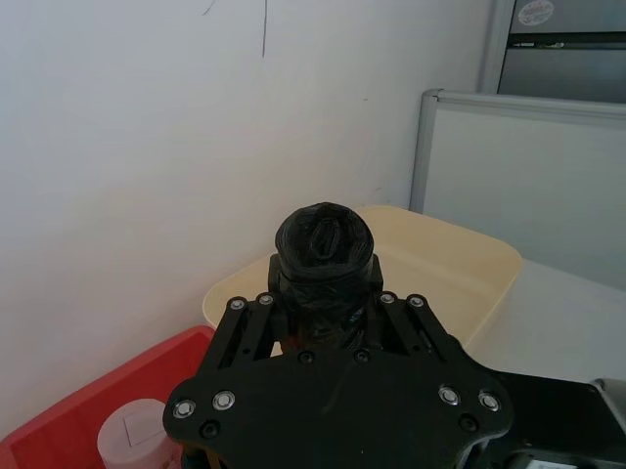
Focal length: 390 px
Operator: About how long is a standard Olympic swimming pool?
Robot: 50 metres
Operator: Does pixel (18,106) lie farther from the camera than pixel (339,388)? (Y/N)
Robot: Y
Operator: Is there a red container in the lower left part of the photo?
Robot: Yes, a red container is in the lower left.
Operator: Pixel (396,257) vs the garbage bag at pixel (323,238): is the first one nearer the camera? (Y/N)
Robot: N
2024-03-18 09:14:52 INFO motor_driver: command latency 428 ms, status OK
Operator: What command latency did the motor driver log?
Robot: The logged command latency was 428 ms.
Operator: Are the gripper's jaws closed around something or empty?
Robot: They are closed around something.
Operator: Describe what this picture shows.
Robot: A black robotic gripper holds a shiny black cylindrical item near a white wall, with a cream tray, a red container and a framed white board around it.
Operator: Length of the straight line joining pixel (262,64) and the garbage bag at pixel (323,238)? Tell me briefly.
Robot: The real-world distance between pixel (262,64) and the garbage bag at pixel (323,238) is approximately 13.6 inches.
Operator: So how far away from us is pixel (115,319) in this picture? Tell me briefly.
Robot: The distance between the lens and pixel (115,319) is 15.9 inches.
